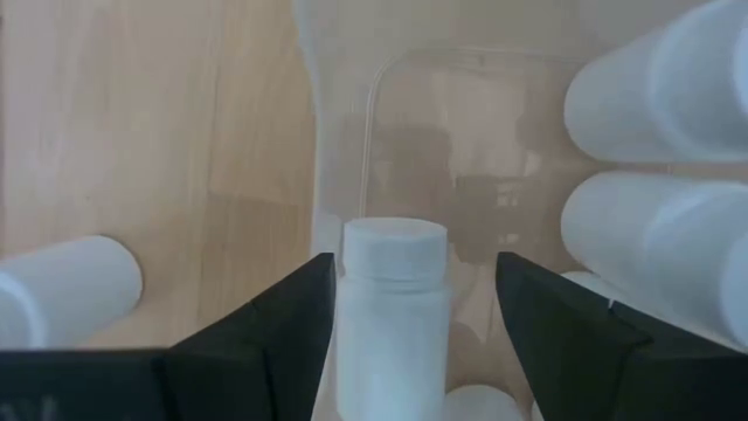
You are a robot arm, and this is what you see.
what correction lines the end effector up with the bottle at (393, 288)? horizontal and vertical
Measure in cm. 0.4 cm left, 1.0 cm down
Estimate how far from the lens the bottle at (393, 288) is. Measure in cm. 12.1 cm
